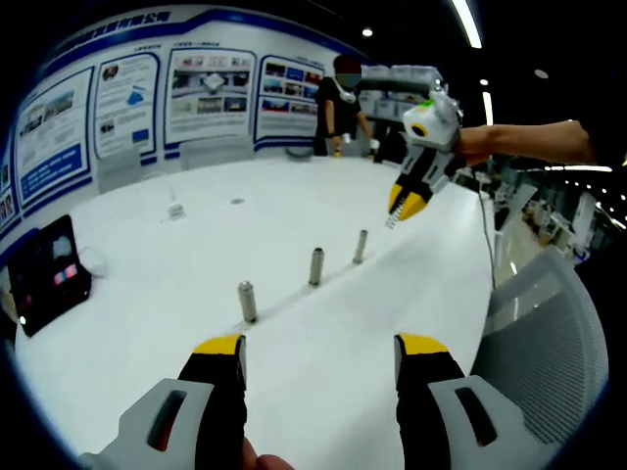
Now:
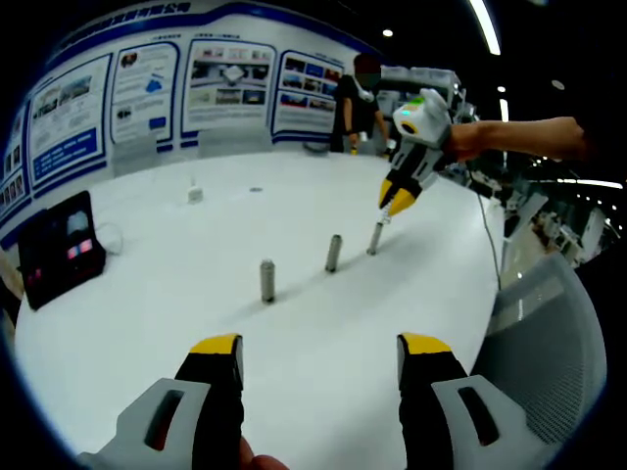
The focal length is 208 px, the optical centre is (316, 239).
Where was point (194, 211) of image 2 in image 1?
[176, 227]
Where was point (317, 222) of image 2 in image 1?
[301, 232]
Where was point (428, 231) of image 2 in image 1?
[416, 233]
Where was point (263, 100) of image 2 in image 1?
[244, 107]
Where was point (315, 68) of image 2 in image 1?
[296, 71]
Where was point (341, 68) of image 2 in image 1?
[321, 70]
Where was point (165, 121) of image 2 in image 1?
[147, 134]
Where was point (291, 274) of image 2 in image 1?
[274, 291]
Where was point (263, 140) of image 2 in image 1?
[245, 148]
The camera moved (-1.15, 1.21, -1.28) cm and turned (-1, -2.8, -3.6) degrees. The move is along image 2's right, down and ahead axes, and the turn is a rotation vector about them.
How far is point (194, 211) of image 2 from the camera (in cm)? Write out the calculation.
Same point in image 1: (176, 227)
Lens distortion: too large to triangulate
Estimated depth ≈ 39.8 cm
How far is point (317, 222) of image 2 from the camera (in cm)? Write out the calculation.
Same point in image 1: (301, 232)
Lens distortion: small
Without the rotation = (301, 232) rotated by (1, 2.8, 3.6) degrees = (312, 228)
Shift in y = 228 − 222 = 6 px, too small to triangulate
Estimated depth ≈ 42.0 cm
